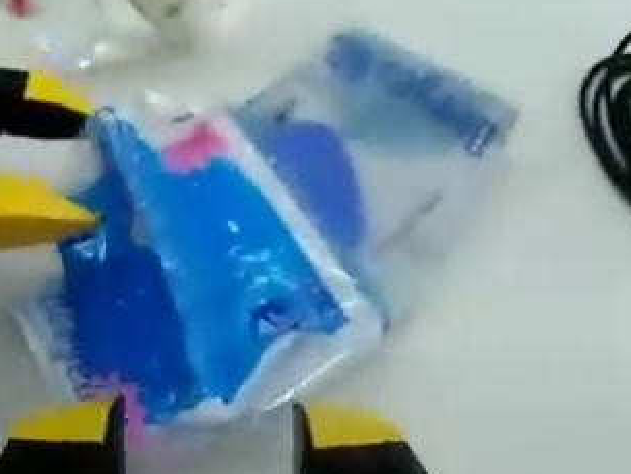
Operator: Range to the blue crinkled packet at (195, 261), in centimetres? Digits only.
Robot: 14
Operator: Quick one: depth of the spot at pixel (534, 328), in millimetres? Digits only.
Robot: 146
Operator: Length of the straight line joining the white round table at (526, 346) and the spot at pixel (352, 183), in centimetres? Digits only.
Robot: 9
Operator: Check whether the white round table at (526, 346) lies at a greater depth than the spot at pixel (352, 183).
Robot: No.
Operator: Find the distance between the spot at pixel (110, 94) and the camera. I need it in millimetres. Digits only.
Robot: 256
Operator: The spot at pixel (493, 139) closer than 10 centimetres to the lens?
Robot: No.
